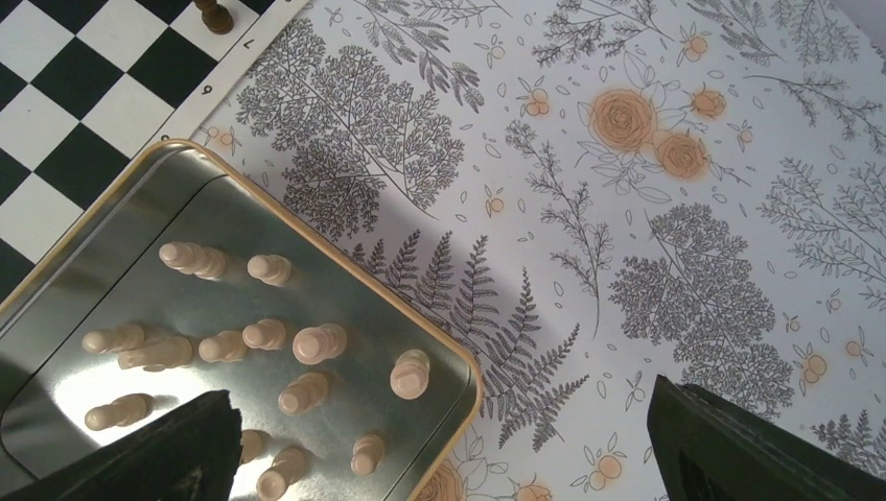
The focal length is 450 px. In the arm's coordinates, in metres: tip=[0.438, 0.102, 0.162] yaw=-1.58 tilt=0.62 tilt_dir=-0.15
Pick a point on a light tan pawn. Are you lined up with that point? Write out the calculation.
Light tan pawn: pixel (127, 409)
Going straight down, the gripper lands at: (433, 371)
Gap right in the image: about -0.149 m
Gap up in the image: about -0.020 m
Image right, in the arm's axes = (cos(yaw), sin(yaw)) = (cos(-1.58), sin(-1.58)) = (-0.009, -1.000)
Image up, in the arm's axes = (-sin(yaw), cos(yaw)) = (1.000, -0.009)
Move = gap right * image right + gap up * image up = -0.149 * (-0.009, -1.000) + (-0.020) * (1.000, -0.009) = (-0.019, 0.149) m
Goal = tip + move = (0.438, 0.102) + (-0.019, 0.149) = (0.419, 0.251) m
Distance to move = sqrt((-0.019)^2 + 0.149^2) = 0.150 m
Lined up (within 0.02 m)? 0.150 >= 0.02, so no
